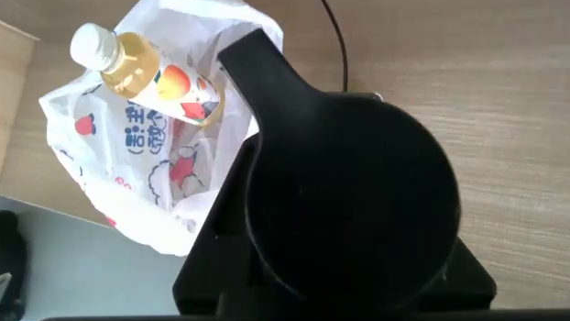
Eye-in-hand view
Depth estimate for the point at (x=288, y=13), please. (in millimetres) 398 mm
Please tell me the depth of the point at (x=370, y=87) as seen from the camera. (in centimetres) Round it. 34 cm
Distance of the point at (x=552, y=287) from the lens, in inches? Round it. 10 in
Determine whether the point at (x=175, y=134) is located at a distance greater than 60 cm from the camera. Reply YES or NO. NO
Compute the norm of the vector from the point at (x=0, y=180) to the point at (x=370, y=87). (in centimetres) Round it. 71 cm
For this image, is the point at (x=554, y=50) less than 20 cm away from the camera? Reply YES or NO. NO
